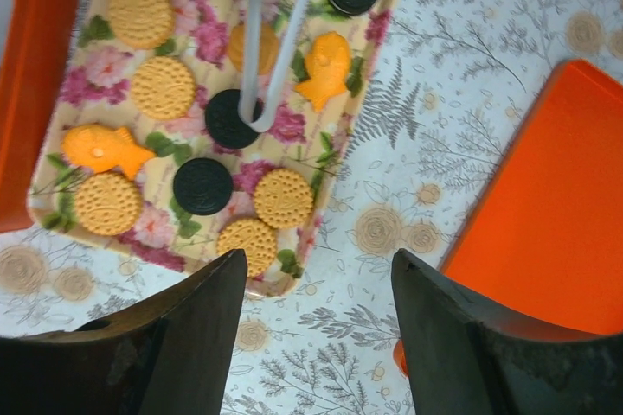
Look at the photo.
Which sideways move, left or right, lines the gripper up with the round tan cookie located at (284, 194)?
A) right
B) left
B) left
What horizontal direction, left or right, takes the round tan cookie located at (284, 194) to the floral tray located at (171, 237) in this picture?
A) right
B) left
B) left
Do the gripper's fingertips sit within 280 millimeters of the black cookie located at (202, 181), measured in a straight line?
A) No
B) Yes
B) Yes
